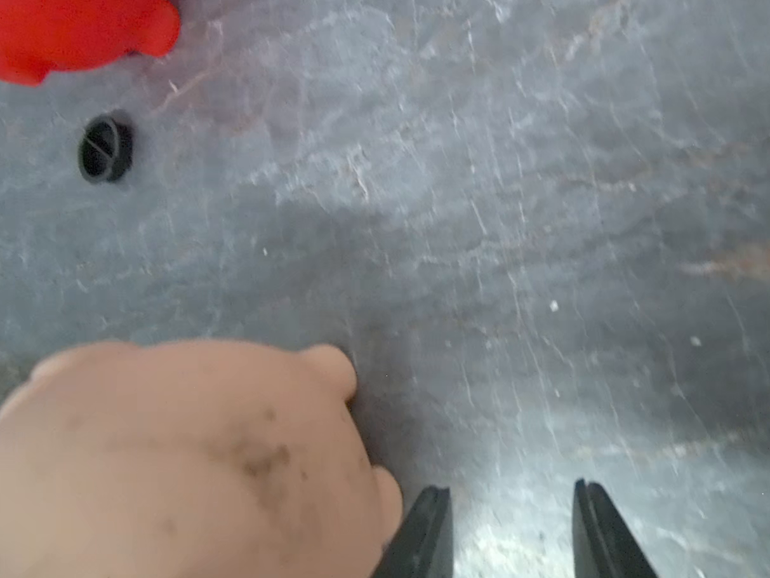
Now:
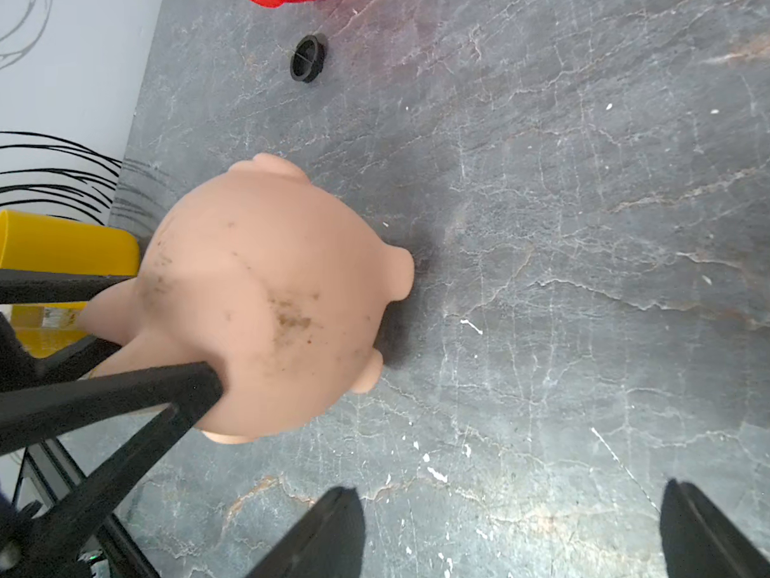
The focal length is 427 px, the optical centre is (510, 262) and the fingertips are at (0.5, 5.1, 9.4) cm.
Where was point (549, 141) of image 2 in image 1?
[474, 341]
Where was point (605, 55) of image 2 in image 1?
[543, 230]
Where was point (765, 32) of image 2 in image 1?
[756, 242]
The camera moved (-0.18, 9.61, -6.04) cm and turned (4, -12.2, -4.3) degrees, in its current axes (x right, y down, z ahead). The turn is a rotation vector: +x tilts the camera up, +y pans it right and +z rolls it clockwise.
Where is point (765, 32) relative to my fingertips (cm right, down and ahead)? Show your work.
Match in image 1: (756, 242)
Lens distortion: small
Without the rotation = (756, 242) rotated by (-4, 12.2, 4.3) degrees = (896, 297)
Shift in y = 297 - 32 = 265 px
Pixels from centre = 297 - 262 = 35 px
Depth = (focal length * move down - pixels from centre * move ahead) / shift = (427 * 9.61 - 35 * (-6.04)) / 265 = (4103.47 - (-211.4)) / 265 = 4314.87 / 265 = 16.3 cm
Right of the camera: about 9.8 cm
Down from the camera: about -8.2 cm
From the fingertips = (right, down, depth) - fingertips = (9.8, -8.2, 16.3) - (0.5, 5.1, 9.4) = (9.3, -13.3, 6.9) cm
If I closed now, would that point be between the fingertips? no
